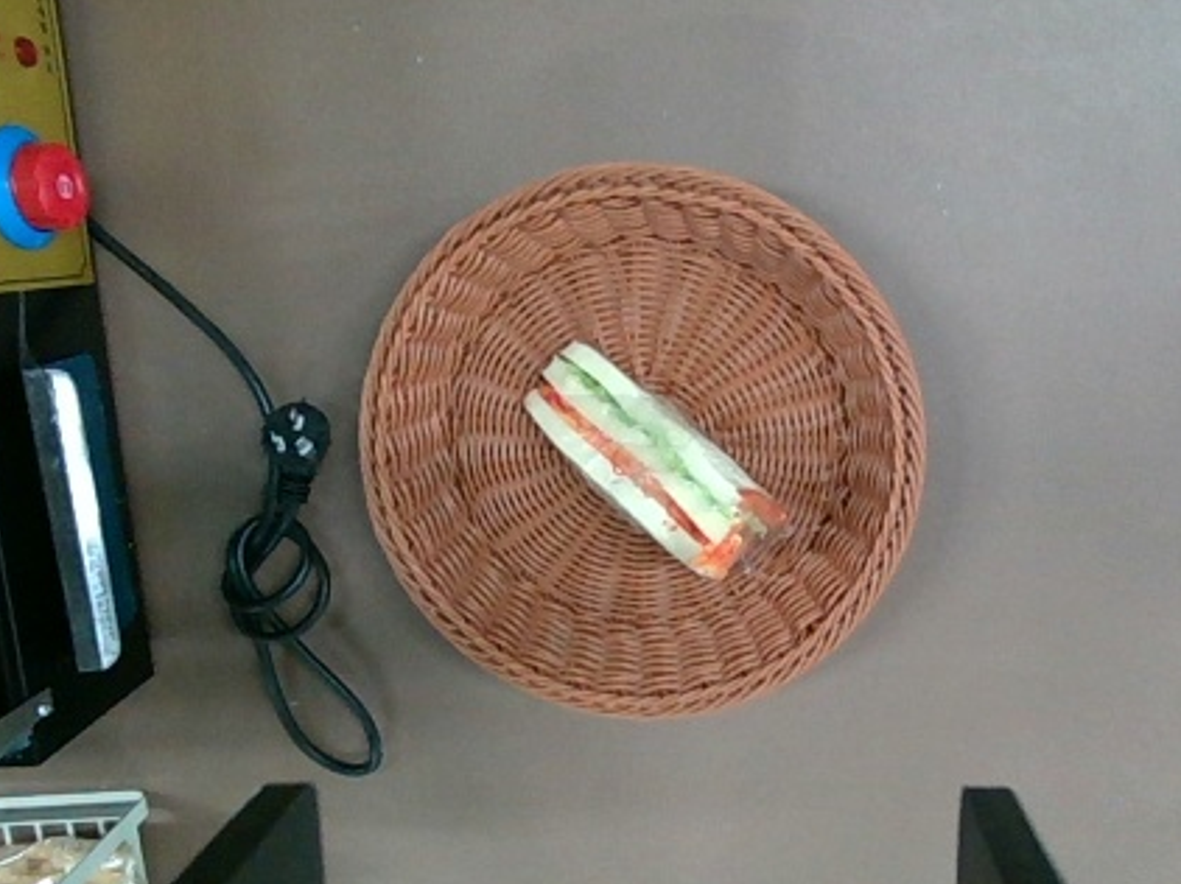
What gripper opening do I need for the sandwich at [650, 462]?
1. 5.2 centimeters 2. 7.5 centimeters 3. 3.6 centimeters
1.

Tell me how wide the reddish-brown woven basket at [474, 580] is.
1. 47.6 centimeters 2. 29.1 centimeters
2.

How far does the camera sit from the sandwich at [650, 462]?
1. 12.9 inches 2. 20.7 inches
2.

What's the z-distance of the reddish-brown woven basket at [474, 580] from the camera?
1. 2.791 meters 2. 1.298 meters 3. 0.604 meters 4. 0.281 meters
3.

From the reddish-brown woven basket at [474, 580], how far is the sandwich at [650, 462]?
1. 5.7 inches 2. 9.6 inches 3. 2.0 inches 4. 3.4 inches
1.

